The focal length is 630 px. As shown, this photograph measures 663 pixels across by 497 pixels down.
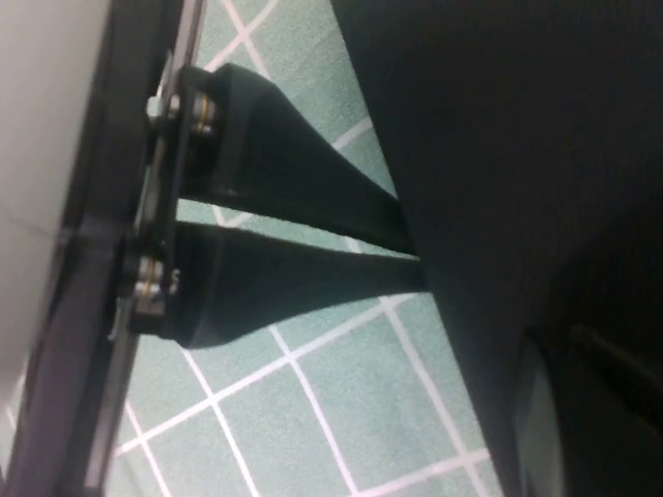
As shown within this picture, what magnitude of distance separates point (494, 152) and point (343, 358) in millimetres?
77

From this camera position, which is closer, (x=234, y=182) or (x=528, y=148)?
(x=234, y=182)

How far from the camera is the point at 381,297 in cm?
18.2

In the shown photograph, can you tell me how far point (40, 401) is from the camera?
0.084m

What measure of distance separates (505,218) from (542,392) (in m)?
0.059

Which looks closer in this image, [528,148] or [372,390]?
[528,148]

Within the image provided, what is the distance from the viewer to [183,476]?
0.762 feet

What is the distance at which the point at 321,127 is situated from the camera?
18.6 centimetres

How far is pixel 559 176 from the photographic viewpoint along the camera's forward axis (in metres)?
0.145

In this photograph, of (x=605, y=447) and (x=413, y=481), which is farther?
(x=413, y=481)

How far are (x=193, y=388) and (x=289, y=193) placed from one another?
116 millimetres

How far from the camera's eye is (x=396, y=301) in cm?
18.0

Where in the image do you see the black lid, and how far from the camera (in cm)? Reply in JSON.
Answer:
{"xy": [518, 155], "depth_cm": 14.8}

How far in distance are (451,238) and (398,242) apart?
0.013 m

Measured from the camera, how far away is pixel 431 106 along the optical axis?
15.7 centimetres

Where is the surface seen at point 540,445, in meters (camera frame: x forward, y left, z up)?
(0.104, -0.035, -0.030)

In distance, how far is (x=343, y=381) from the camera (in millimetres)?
192

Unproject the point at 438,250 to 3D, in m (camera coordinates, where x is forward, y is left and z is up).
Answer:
(0.158, -0.028, 0.003)
